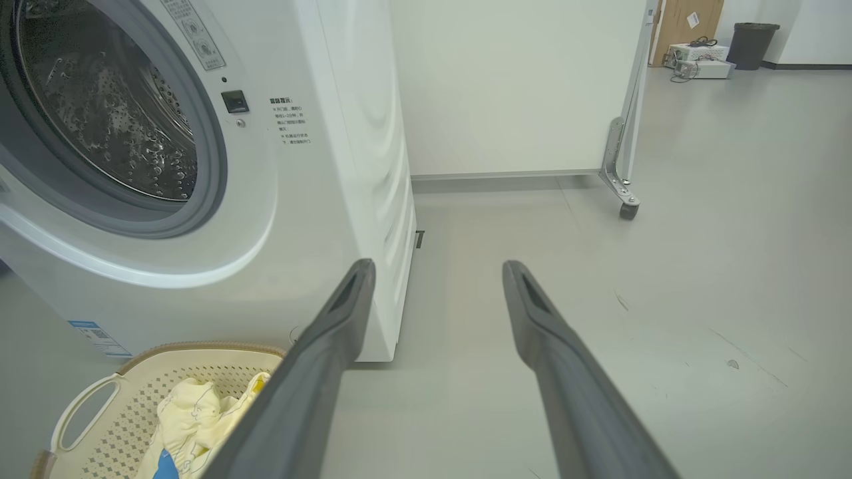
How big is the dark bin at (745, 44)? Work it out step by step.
Actual size ~ 22.8 cm
Edge pixels: (732, 41), (766, 49)
Apparent size = sqrt((766 - 732)**2 + (49 - 41)**2) = 35 px
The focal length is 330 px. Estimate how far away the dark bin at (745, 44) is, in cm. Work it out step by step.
Distance from the camera = focal length * actual size / apparent size = 330 * 22.8 / 35 = 215.0 cm
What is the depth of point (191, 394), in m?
0.488
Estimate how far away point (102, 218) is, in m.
0.438
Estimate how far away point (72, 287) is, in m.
0.496
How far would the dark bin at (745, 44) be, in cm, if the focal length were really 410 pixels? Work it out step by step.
Distance from the camera = focal length * actual size / apparent size = 410 * 22.8 / 35 = 267.1 cm
